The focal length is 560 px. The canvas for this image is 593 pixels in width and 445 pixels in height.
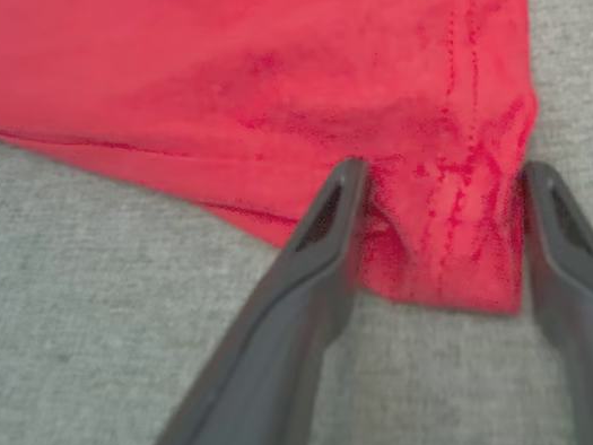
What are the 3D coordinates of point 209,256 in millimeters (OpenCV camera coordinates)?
(-15, 6, 112)

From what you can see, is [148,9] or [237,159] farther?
[148,9]

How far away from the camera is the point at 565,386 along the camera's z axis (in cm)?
7.7

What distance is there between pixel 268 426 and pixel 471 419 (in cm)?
3.0

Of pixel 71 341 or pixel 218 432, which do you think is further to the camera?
pixel 71 341

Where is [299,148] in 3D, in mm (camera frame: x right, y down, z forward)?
(1, -15, 113)

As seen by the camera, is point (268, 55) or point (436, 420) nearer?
point (436, 420)

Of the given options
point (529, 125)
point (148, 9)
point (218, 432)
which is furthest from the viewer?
point (148, 9)

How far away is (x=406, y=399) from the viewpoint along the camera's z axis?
0.09m

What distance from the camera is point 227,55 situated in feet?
0.40

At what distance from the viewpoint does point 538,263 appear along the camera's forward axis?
79 mm

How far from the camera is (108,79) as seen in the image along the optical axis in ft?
0.45

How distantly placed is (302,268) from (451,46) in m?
0.05

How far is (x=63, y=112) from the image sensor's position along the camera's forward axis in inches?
5.54

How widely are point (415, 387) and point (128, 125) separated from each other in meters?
0.08

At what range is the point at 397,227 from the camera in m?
0.10

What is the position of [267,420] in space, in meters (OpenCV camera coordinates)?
(-0.003, 0.023, 0.072)

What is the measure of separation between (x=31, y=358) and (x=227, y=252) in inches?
1.59

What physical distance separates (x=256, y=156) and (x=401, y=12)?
0.137 feet

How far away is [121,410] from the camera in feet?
0.35

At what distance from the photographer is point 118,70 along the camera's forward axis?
13.9 cm

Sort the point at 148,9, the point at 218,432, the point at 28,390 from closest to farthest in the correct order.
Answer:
the point at 218,432
the point at 28,390
the point at 148,9
